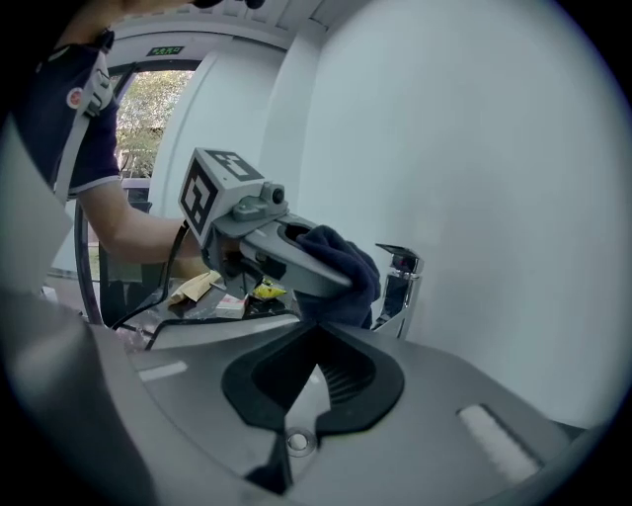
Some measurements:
> In the actual world, pixel 273,158 is how far from the faucet at 400,282?
66.1 cm
> How far off is pixel 288,224 from the cloth at 346,270?
7.8 cm
> The cloth at 346,270 is how far from the camera?
11.9 cm
> which is deeper pixel 354,318 or the faucet at 400,282
the faucet at 400,282
> checking depth order, pixel 267,308 or pixel 226,173 nearer the camera?
pixel 226,173
> What's the as-the-crow-flies distance from pixel 354,318 to pixel 228,244?
12.4 cm
